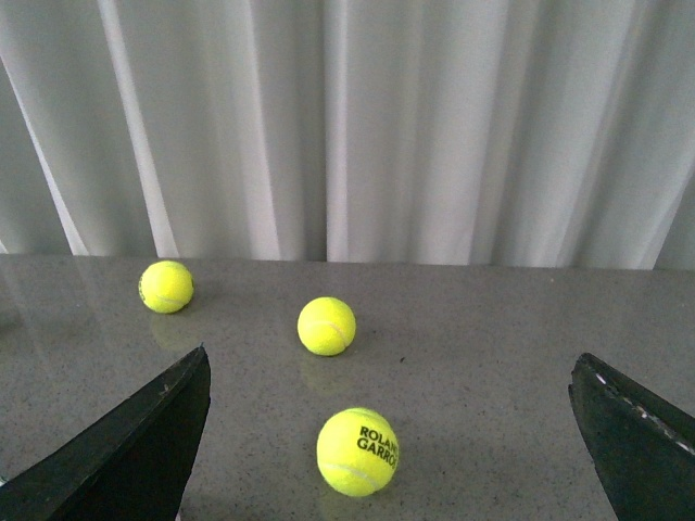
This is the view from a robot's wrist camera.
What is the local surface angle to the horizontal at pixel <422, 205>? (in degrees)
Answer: around 87 deg
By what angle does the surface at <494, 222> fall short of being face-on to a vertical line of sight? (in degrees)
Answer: around 88 deg
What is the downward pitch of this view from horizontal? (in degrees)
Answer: around 29 deg
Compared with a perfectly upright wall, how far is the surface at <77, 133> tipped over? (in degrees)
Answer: around 5 deg
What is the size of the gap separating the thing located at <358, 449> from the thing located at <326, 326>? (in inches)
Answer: around 5.1 inches
